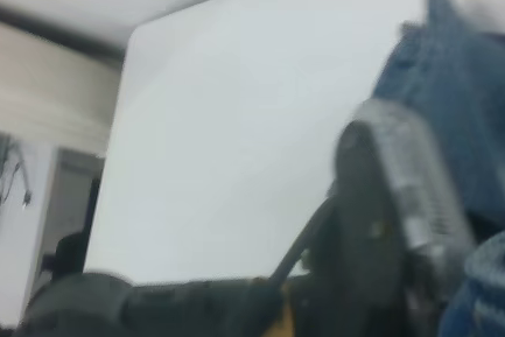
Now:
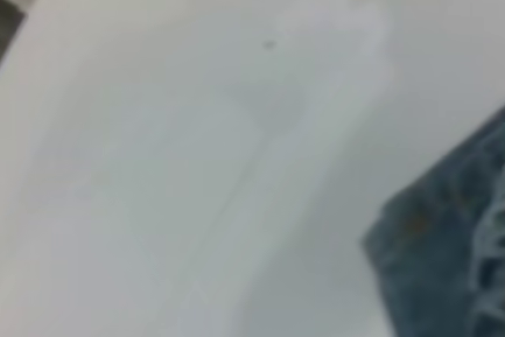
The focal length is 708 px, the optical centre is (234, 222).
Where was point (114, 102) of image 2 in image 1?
[176, 204]
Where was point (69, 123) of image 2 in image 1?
[154, 224]
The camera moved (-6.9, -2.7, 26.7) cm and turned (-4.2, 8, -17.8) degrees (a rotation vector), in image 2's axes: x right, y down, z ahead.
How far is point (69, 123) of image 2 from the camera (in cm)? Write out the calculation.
In image 1: (154, 224)
Lens distortion: small
Without the rotation = (154, 224) rotated by (4.2, -8, 17.8) degrees = (64, 131)
Shift in y = 131 − 123 = 8 px, too small to triangulate
Depth by eye ≈ 52.6 cm
